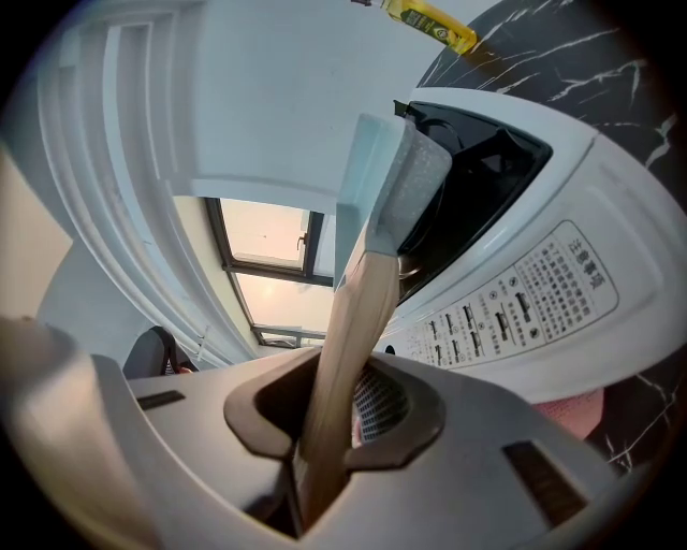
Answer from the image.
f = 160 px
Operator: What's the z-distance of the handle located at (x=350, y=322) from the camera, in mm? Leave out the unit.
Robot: 67
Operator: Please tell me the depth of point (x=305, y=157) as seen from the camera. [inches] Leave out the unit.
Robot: 27.0
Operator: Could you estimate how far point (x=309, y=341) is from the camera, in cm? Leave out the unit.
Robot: 328.1
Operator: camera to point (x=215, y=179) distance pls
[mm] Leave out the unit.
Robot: 684
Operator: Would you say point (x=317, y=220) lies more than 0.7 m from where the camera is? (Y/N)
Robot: Y
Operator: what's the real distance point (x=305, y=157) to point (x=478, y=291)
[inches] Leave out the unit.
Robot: 34.2
